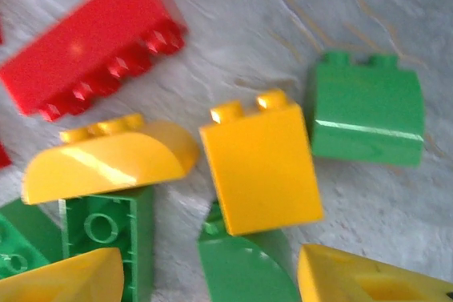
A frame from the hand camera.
How far the fingers are from the long red brick at (91, 42)? Measure in inches.
=> Something like 3.1 inches.
how far forward along the gripper's axis is the square yellow brick at (261, 167) relative to the finger tips
Measure in inches.
=> 0.7 inches along the approach axis.
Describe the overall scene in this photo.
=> Several plastic toy bricks in red, yellow and green are scattered on a grey surface with some brownish streaks. Some are rectangular and others have curved shapes, and they lie at various angles. Two yellow-orange gripper fingertips reach in from the bottom edge.
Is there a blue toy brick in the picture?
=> No, there isn't
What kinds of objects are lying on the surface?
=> Red, yellow and green toy bricks
